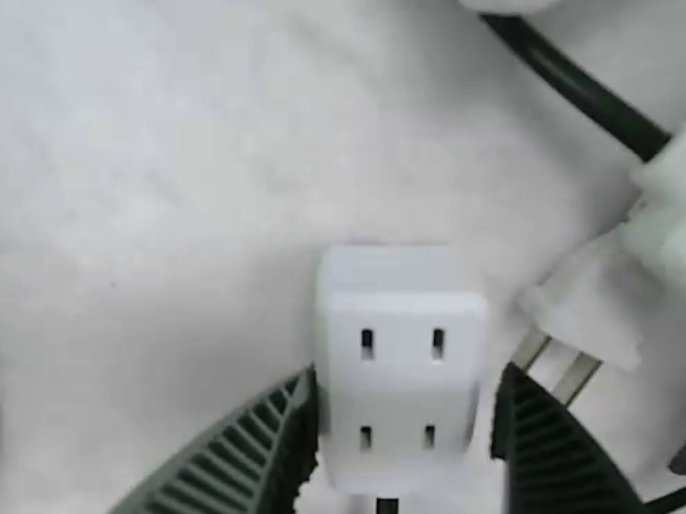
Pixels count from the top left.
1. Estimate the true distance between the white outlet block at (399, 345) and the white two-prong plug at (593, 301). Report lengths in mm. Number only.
42
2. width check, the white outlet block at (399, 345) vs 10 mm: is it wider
yes
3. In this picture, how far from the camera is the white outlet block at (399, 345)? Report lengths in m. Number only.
0.108
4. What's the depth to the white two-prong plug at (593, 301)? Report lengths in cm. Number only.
12.3
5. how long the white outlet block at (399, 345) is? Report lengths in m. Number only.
0.050
